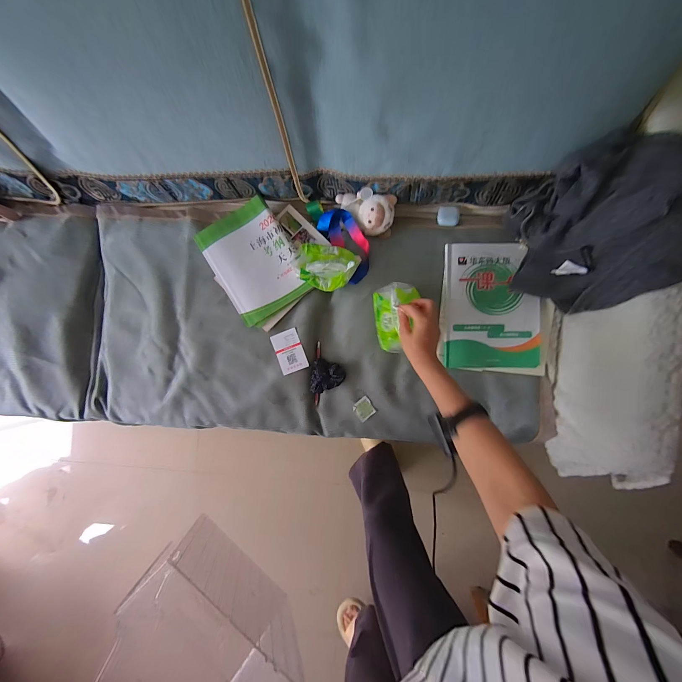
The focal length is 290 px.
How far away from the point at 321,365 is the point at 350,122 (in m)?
0.496

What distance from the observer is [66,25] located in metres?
0.430

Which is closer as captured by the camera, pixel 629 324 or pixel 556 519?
pixel 556 519

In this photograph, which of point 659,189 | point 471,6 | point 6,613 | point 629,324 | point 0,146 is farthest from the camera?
point 6,613

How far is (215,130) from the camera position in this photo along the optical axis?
1.772 ft

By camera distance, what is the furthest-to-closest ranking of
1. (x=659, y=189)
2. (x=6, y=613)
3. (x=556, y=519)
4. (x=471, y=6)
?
(x=6, y=613) → (x=659, y=189) → (x=471, y=6) → (x=556, y=519)

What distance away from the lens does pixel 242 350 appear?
72.3cm

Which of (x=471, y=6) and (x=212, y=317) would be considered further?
(x=212, y=317)

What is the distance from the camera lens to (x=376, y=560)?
569mm

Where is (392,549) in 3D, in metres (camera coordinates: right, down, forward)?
(0.101, 0.410, 0.568)

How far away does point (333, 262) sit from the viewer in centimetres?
65.1

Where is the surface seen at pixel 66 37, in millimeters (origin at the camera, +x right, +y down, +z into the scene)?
(-421, -466, 443)

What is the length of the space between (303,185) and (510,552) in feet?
2.388

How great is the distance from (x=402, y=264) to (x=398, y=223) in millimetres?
106

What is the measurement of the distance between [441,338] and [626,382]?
33.5 centimetres

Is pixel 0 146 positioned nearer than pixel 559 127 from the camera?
No

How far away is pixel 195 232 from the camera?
2.350 feet

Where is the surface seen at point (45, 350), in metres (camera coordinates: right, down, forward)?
(-0.776, 0.025, 0.757)

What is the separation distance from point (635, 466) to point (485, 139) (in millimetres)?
659

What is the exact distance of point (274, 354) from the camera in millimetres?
719

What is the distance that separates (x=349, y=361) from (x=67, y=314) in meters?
0.752

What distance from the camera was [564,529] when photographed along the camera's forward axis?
283 millimetres

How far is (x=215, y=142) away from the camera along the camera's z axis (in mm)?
564
